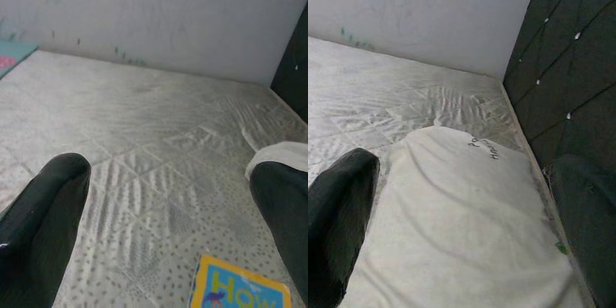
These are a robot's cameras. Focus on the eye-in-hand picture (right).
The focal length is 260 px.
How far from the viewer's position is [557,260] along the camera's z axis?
1.262ft

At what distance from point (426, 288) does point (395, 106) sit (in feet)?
2.408

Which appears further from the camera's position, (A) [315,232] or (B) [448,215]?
(B) [448,215]

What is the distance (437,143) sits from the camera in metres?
0.564

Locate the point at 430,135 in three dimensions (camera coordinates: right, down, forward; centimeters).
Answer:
(-7.5, -4.5, 60.4)

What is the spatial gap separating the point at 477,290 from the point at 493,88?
3.535 ft

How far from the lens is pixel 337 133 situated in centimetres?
72.1

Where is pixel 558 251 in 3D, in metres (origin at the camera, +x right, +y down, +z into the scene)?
(0.146, 0.148, 0.404)

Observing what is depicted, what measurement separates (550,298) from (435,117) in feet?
2.339

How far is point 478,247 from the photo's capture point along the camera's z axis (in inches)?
13.72

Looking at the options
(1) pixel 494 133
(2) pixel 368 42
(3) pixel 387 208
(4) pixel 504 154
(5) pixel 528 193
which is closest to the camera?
(3) pixel 387 208

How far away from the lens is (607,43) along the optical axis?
62.7 centimetres

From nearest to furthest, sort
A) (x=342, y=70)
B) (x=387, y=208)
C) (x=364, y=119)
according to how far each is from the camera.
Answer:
(x=387, y=208), (x=364, y=119), (x=342, y=70)

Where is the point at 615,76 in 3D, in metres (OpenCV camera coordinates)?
(0.332, -0.169, 0.583)

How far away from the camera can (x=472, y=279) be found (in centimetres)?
31.3

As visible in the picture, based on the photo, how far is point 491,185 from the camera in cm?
45.8

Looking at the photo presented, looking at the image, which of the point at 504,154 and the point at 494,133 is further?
the point at 494,133

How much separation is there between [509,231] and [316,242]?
0.354 m

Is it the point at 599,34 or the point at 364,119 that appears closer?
the point at 599,34

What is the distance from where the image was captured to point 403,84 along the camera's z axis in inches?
42.75

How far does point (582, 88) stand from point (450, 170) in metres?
0.444

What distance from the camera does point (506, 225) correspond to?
388 mm

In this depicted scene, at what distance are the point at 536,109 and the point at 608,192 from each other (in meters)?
0.899
